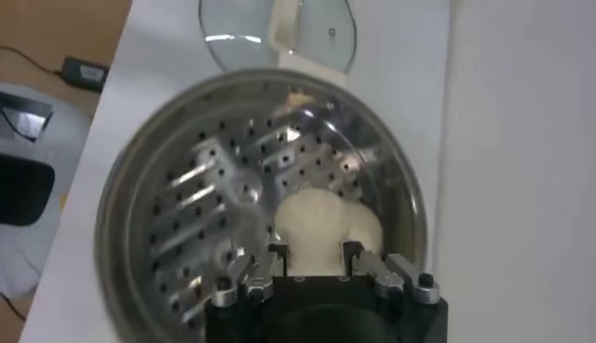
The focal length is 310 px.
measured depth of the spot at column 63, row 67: 103.3 cm
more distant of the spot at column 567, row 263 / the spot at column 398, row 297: the spot at column 567, row 263
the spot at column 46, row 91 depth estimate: 104.2 cm
